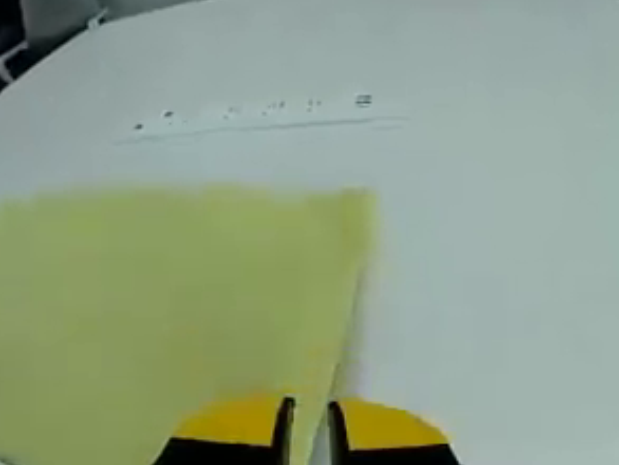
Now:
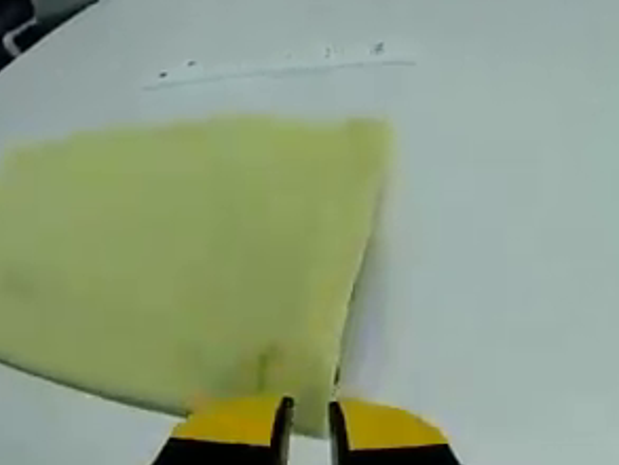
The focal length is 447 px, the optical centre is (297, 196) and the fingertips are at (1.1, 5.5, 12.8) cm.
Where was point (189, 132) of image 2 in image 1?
[163, 201]
